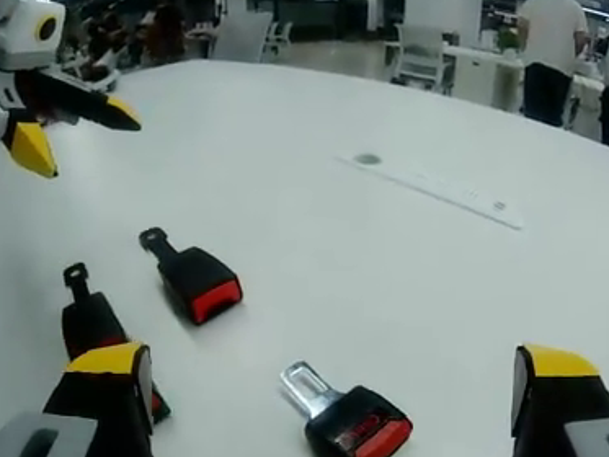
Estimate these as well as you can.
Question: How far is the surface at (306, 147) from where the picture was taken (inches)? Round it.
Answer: 24 inches

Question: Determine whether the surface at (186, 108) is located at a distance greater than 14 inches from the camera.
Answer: yes

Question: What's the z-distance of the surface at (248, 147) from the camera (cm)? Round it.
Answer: 62 centimeters

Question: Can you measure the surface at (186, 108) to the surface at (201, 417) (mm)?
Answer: 859 millimeters

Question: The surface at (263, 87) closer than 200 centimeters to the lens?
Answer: yes

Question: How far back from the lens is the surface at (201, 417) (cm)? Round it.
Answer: 21 centimeters

